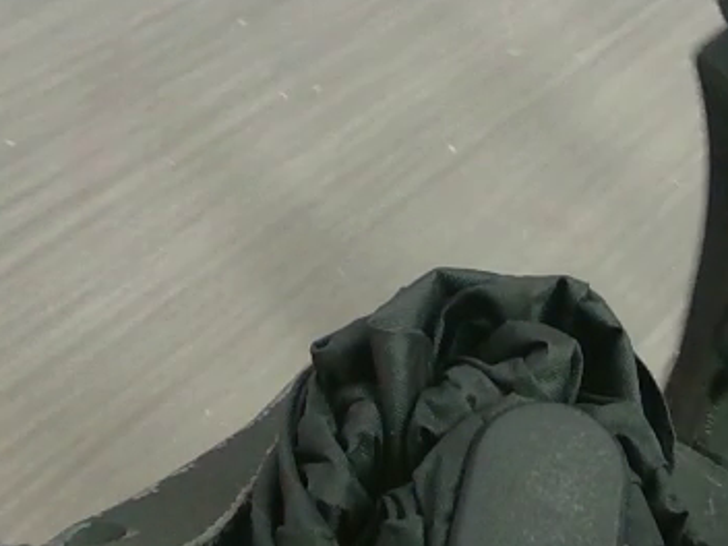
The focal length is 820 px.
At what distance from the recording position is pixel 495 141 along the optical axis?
0.52 meters

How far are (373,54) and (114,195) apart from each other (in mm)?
185

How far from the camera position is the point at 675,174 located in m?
0.54

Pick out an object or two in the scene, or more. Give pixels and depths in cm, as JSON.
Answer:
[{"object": "smooth oval cap", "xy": [534, 511], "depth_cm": 7.6}]

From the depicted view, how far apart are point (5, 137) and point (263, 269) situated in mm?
155

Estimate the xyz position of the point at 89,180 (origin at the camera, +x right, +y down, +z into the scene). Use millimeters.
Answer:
(-148, -50, 467)

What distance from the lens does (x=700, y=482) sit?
8.3cm

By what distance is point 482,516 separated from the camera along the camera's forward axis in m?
0.08

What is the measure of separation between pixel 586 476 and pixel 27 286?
0.41 meters

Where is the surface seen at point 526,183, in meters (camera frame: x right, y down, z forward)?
(0.105, -0.058, 0.516)

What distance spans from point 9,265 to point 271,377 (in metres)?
0.14

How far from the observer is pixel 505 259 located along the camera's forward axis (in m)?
0.49

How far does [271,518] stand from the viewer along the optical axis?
8.5 centimetres

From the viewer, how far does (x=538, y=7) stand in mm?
572

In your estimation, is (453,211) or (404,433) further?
(453,211)

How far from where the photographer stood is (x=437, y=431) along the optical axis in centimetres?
8.7

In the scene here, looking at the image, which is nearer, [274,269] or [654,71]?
[274,269]

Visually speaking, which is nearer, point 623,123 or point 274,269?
point 274,269
